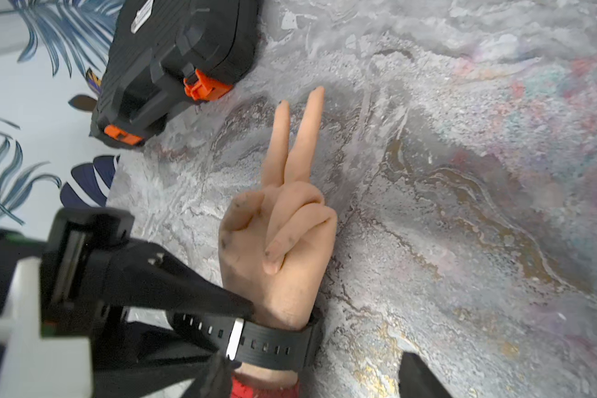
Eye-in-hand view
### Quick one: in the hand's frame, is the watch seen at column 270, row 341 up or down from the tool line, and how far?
Down by 0.067 m.

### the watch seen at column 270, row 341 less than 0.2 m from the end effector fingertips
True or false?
True.

